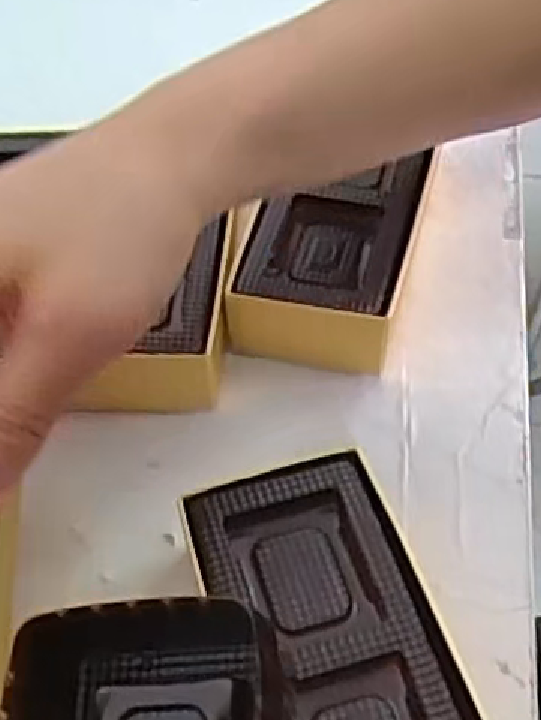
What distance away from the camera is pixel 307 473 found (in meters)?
0.278

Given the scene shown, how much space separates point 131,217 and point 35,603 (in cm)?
13.0

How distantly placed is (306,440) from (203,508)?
61mm

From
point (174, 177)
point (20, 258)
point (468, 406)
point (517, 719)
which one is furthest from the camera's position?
point (468, 406)

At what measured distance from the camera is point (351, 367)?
0.336 metres

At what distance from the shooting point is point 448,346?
0.344 meters

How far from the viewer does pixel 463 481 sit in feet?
1.015

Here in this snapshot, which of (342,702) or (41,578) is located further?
(41,578)

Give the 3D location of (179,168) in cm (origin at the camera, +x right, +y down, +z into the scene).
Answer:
(-2.3, -4.8, 24.1)

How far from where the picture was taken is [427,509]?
0.304 meters

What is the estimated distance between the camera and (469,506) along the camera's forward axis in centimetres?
30.4

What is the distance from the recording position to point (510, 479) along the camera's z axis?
1.016 ft

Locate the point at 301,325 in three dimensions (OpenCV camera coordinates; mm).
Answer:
(11, -11, 324)

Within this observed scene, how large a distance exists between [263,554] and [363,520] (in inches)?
1.18

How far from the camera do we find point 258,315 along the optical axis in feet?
1.067

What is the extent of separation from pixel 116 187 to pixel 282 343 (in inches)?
4.70

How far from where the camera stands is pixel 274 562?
269 mm

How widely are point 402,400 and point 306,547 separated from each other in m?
0.078

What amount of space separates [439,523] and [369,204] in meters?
0.118

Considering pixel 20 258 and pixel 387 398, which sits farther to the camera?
pixel 387 398

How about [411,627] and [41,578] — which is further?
[41,578]

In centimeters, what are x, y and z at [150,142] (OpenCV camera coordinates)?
(-3.0, -5.4, 24.1)

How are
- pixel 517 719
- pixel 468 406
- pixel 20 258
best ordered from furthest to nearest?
1. pixel 468 406
2. pixel 517 719
3. pixel 20 258
